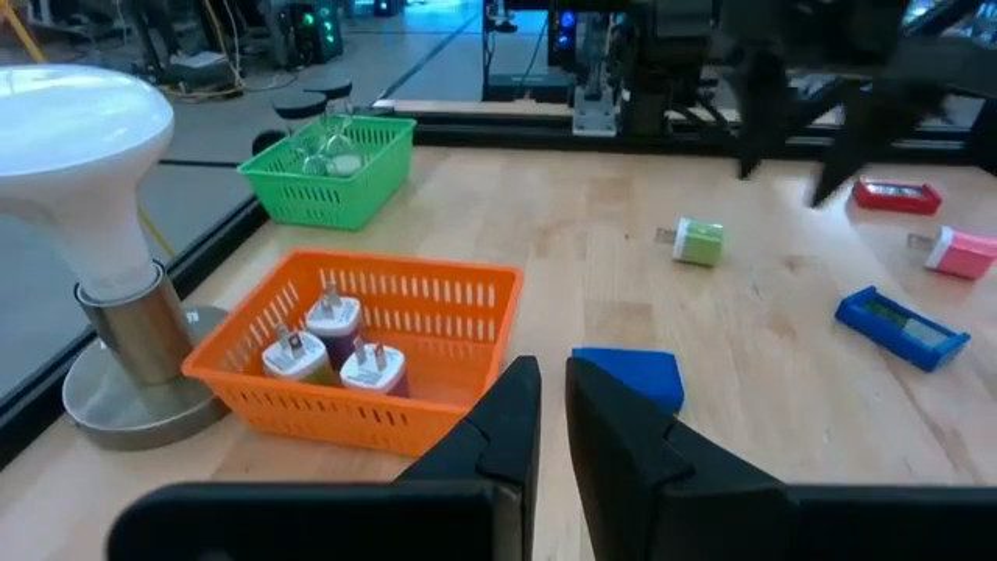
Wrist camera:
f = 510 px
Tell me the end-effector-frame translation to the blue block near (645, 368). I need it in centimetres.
The hand-frame displacement from the fingertips to the blue block near (645, 368) is 7.1 cm to the right, 8.7 cm down and 15.8 cm forward.

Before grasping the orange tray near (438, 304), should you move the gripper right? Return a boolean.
False

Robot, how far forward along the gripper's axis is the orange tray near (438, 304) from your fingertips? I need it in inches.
Looks like 7.8 in.

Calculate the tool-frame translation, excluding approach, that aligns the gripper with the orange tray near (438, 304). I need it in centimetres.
Move the gripper 5.1 cm to the left and 6.4 cm down.

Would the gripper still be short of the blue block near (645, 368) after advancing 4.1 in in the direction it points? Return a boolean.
True

